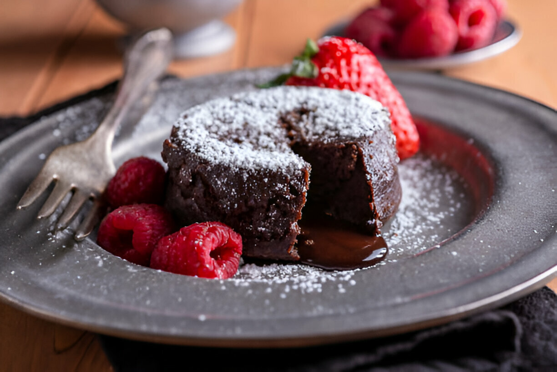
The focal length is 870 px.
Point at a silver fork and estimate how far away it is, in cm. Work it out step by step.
Pixel: (96, 150)
Edges: (57, 227), (166, 30)
Apparent span = √((166 - 57)² + (227 - 30)²) = 225 px
Real span ≈ 7.4 cm
Distance = focal length × real span / apparent span = 870 × 7.4 / 225 = 28.6 cm
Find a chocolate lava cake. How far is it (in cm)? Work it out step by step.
Pixel: (281, 163)
Edges: (169, 170), (397, 158)
Apparent span = √((397 - 169)² + (170 - 158)²) = 228 px
Real span ≈ 7.1 cm
Distance = focal length × real span / apparent span = 870 × 7.1 / 228 = 27.1 cm
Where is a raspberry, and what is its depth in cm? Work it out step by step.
Pixel: (200, 251)
Edges: (151, 256), (241, 247)
Apparent span = √((241 - 151)² + (256 - 247)²) = 90 px
Real span ≈ 2.5 cm
Distance = focal length × real span / apparent span = 870 × 2.5 / 90 = 24.2 cm
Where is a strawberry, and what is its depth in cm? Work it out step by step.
Pixel: (353, 77)
Edges: (305, 49), (419, 136)
Apparent span = √((419 - 305)² + (136 - 49)²) = 143 px
Real span ≈ 5.0 cm
Distance = focal length × real span / apparent span = 870 × 5.0 / 143 = 30.4 cm
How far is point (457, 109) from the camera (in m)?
0.321
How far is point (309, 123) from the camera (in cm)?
27.8
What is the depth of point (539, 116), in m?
0.296
